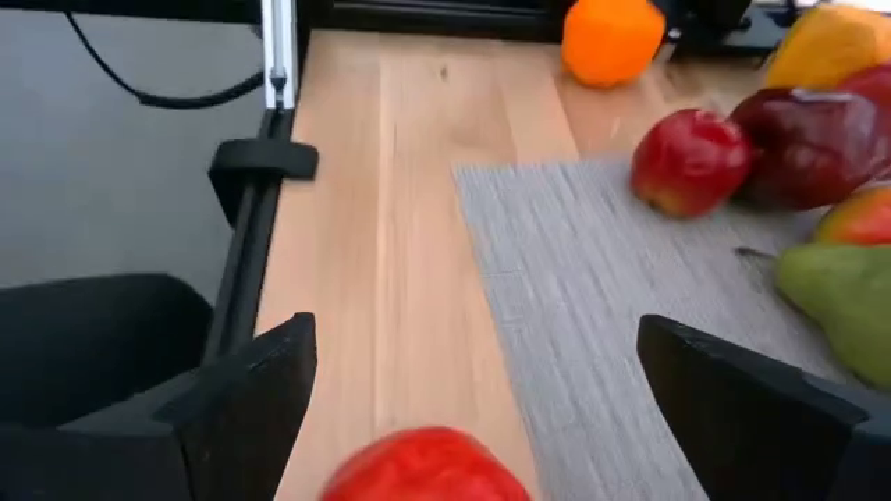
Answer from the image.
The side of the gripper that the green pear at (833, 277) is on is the right.
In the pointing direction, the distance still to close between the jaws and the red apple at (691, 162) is 16.5cm.
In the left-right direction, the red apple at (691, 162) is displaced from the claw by 13.1cm right.
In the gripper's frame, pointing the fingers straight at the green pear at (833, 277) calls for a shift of 18.4cm right and 3.5cm down.
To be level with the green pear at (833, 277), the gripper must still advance 11.0cm.
